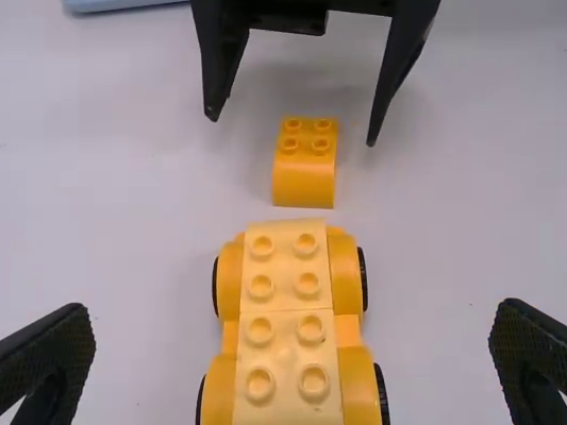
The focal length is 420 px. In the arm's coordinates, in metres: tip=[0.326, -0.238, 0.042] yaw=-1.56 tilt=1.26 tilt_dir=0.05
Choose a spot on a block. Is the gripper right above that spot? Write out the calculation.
Block: pixel (303, 171)
Where the gripper would land: (311, 382)
Gap right in the picture ≈ -0.002 m
Gap up in the picture ≈ 0.108 m
Picture right, in the arm's axes = (cos(yaw), sin(yaw)) = (cos(-1.56), sin(-1.56)) = (0.011, -1.000)
Picture up, in the arm's axes = (-sin(yaw), cos(yaw)) = (1.000, 0.011)
Move = gap right * picture right + gap up * picture up = -0.002 * (0.011, -1.000) + 0.108 * (1.000, 0.011) = (0.108, 0.003) m
New position = tip + move = (0.326, -0.238) + (0.108, 0.003) = (0.434, -0.235) m
Distance to move = sqrt(0.108^2 + 0.003^2) = 0.108 m
Lined up (within 0.02 m)? 0.108 >= 0.02, so no
